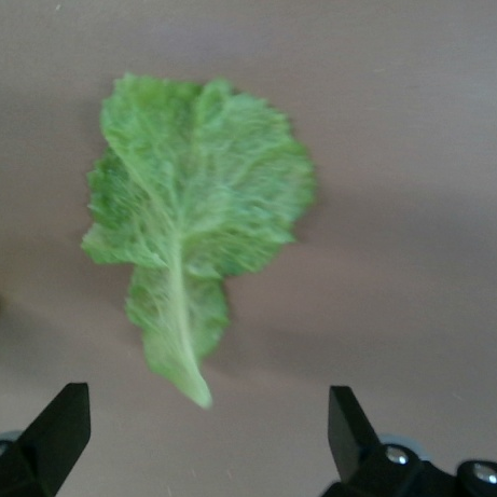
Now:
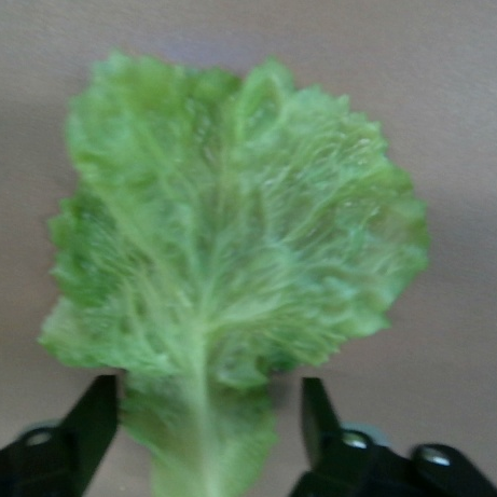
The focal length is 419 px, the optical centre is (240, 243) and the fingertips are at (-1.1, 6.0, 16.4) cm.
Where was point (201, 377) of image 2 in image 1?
[179, 268]
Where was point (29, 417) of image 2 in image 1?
[71, 302]
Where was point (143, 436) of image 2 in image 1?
[140, 313]
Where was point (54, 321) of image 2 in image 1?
[89, 237]
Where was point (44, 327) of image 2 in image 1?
[84, 239]
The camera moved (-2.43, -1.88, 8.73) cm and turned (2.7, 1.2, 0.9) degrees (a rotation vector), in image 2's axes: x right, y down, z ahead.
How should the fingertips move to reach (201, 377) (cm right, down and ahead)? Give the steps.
Same point in image 1: (179, 268)
Lens distortion: small
Corrected for the turn = (179, 268) rotated by (-2.7, -1.2, -0.9) degrees = (170, 289)
Disparity in y = 289 - 377 = -88 px
Pixels from centre = 289 - 243 = 46 px
Depth = (focal length × move down - pixels from centre × move ahead) / disparity = (419 × (-1.88) - 46 × 8.73) / (-88) = (-787.72 - 401.58) / (-88) = -1189.3 / (-88) = 13.5 cm
Right of the camera = (x - centre x) × depth / focal length = (201 - 240) × 13.5 / 419 = -1.3 cm
Down from the camera = (y - centre y) × depth / focal length = (377 - 243) × 13.5 / 419 = 4.3 cm
Offset = (right, down, depth) - fingertips = (-1.3, 4.3, 13.5) - (-1.1, 6.0, 16.4) = (-0.2, -1.7, -2.9) cm
Between the fingers? no
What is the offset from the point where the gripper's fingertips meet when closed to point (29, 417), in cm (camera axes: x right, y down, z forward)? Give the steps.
Same point in image 1: (71, 302)
Lens distortion: small
Corrected for the turn = (71, 302) rotated by (-2.7, -1.2, -0.9) degrees = (60, 326)
Disparity in y = 326 - 417 = -91 px
Pixels from centre = 326 - 243 = 83 px
Depth = (focal length × move down - pixels from centre × move ahead) / disparity = (419 × (-1.88) - 83 × 8.73) / (-91) = (-787.72 - 724.59) / (-91) = -1512.31 / (-91) = 16.6 cm
Right of the camera = (x - centre x) × depth / focal length = (29 - 240) × 16.6 / 419 = -8.4 cm
Down from the camera = (y - centre y) × depth / focal length = (417 - 243) × 16.6 / 419 = 6.9 cm
Offset = (right, down, depth) - fingertips = (-8.4, 6.9, 16.6) - (-1.1, 6.0, 16.4) = (-7.3, 0.9, 0.2) cm
Between the fingers? no
